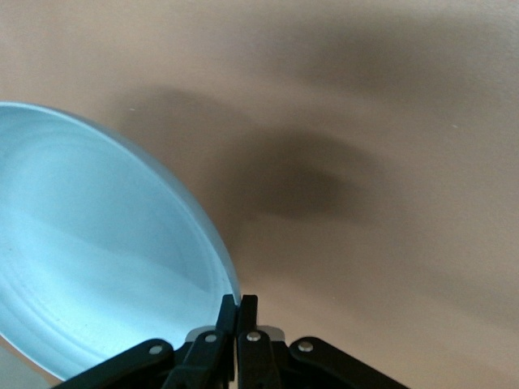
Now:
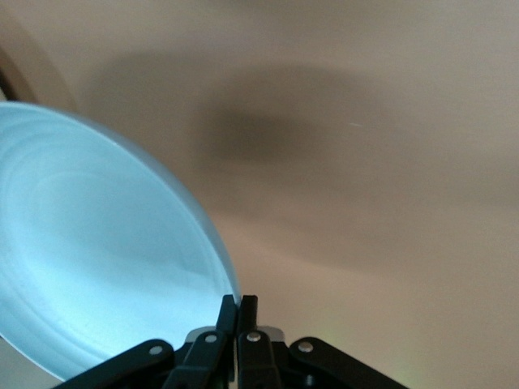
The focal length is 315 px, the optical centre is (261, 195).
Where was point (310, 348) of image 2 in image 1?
on the gripper
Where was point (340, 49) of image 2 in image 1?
[110, 34]
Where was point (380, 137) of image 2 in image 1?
[147, 121]
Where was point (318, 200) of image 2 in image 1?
hidden
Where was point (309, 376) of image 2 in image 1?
on the gripper
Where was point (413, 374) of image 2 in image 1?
out of view
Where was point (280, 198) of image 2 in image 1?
hidden
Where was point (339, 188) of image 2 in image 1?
hidden
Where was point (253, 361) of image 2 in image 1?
on the gripper
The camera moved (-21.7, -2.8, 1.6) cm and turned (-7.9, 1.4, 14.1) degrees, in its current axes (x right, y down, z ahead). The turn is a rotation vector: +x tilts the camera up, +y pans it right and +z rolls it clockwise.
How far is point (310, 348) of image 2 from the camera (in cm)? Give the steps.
Match in image 1: it moves with the camera, so can't triangulate
Depth ≈ 10.6 cm
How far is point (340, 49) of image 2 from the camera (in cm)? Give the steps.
Match in image 1: (110, 34)
Lens distortion: small
With the camera's turn undone = (110, 34) rotated by (7.9, -1.4, -14.1) degrees = (45, 21)
Shift in x = 45 − 340 = -295 px
Pixels from centre = 45 − 261 = -216 px
Depth = (focal length × move right − pixels from centre × move ahead) / shift = (315 × (-21.7) − (-216) × 1.6) / (-295) = (-6835.5 − (-345.6)) / (-295) = -6489.9 / (-295) = 22.0 cm
